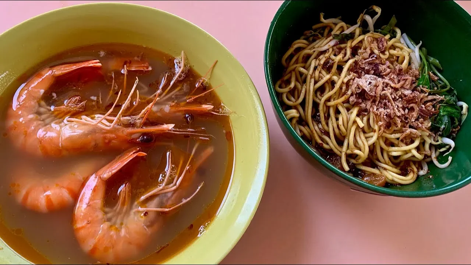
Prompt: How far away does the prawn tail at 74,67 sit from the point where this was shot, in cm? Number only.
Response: 30.2

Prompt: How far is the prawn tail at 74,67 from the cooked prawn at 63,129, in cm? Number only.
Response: 4.1

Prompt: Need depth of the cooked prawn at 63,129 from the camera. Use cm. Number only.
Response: 30.3

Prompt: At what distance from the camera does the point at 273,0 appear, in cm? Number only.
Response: 36.2

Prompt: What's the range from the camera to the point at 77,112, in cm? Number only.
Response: 31.1

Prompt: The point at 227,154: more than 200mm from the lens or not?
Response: Yes

